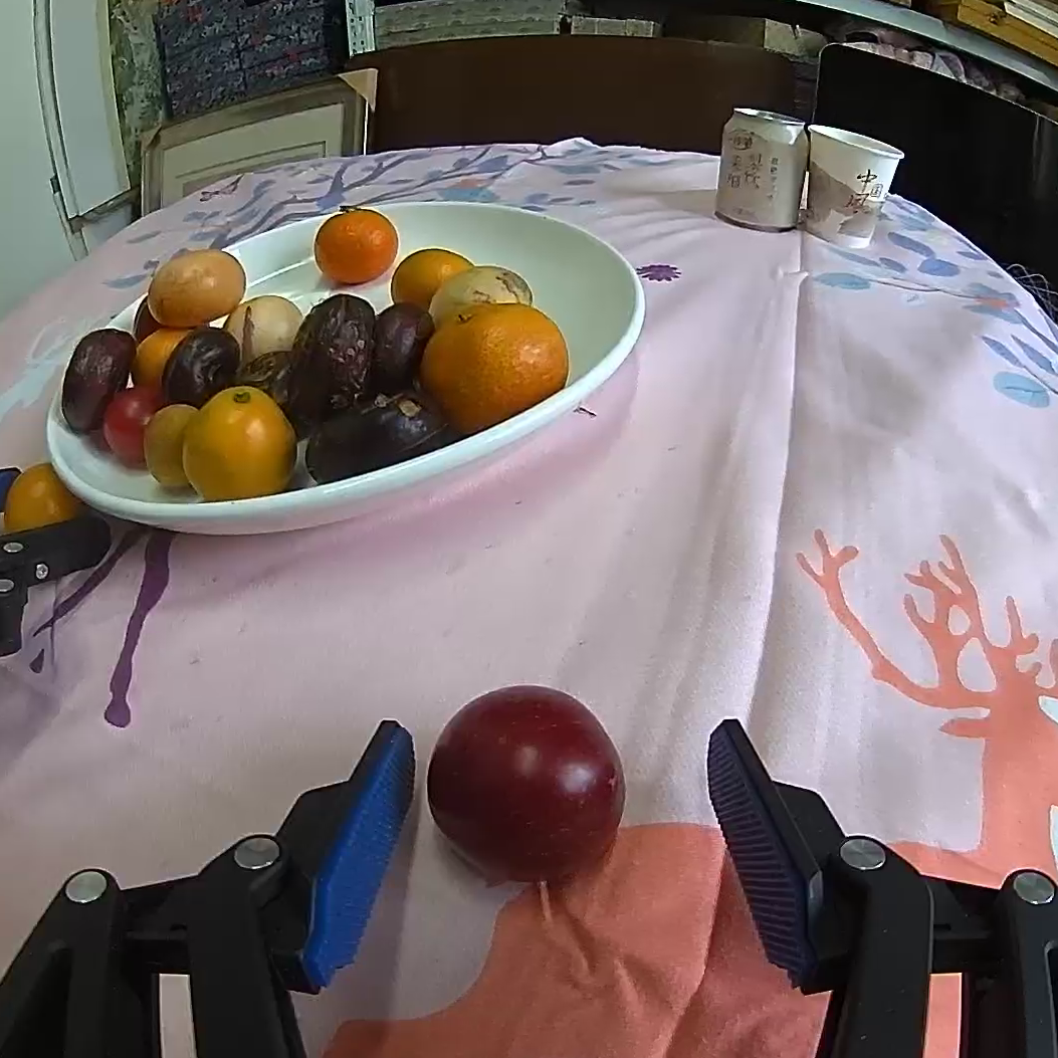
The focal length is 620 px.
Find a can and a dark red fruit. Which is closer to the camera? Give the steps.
Can: pixel (763, 148), depth ≈ 34.1 cm
Dark red fruit: pixel (522, 782), depth ≈ 10.1 cm
Compare the depths: 10.1 < 34.1
Answer: dark red fruit
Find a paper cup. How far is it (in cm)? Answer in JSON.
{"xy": [852, 170], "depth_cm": 32.6}
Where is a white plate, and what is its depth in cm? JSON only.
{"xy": [585, 283], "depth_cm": 25.1}
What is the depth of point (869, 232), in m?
0.367
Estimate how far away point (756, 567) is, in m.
0.172
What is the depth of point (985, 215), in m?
0.803
